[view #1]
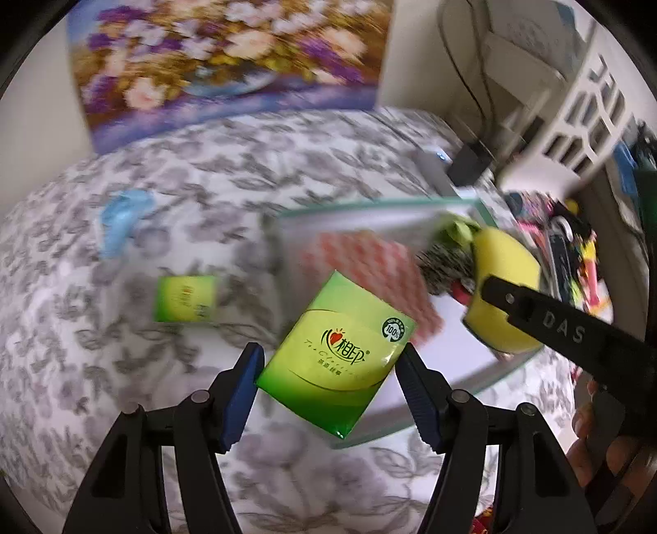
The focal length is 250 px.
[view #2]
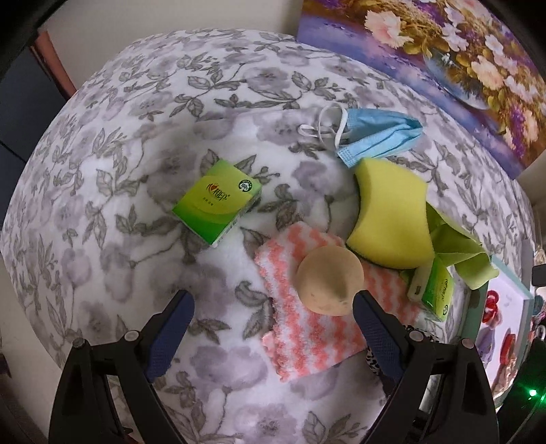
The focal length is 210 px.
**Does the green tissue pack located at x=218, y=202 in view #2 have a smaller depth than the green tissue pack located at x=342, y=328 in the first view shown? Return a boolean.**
false

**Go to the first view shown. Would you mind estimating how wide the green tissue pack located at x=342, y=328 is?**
4.5 cm

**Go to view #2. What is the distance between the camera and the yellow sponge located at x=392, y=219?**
14.4 cm

